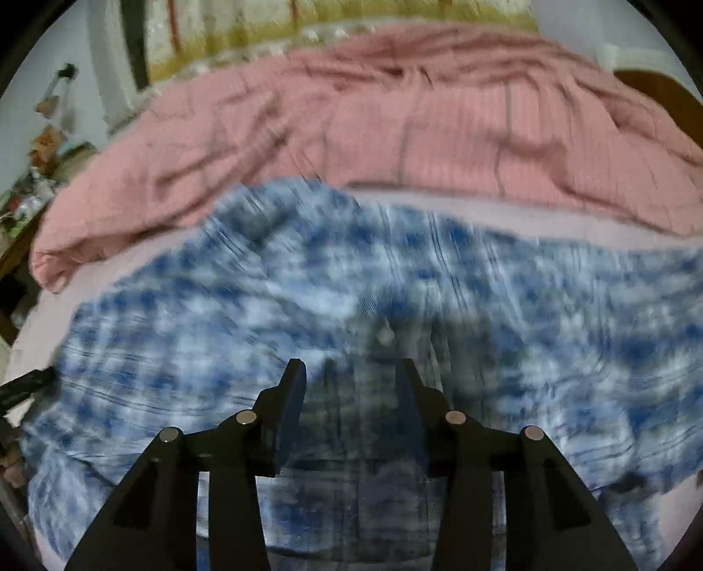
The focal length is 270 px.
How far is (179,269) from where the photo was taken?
0.246 m

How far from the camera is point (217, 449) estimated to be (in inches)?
2.43

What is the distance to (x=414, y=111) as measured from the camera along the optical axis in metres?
0.250

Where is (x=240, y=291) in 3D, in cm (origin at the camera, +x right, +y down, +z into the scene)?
(-9.1, -0.4, 21.2)

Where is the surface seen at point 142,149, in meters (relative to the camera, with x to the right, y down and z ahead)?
(-0.318, -0.225, 0.274)

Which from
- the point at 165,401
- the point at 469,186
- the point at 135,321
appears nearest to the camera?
the point at 165,401

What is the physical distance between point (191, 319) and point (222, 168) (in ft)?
0.770

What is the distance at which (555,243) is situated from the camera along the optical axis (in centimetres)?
18.6

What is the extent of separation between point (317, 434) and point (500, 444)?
9.8 cm

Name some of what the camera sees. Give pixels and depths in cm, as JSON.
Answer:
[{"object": "blue-and-white plaid shirt", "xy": [396, 299], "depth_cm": 18.5}]

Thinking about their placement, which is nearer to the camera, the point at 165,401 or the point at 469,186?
the point at 165,401

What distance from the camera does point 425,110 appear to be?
24.5 cm

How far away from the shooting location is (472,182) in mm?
254

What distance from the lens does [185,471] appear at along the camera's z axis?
56mm

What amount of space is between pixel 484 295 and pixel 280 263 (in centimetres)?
16.2

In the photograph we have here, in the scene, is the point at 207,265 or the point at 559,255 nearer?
the point at 559,255

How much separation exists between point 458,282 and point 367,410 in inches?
4.20

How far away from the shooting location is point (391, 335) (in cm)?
16.9
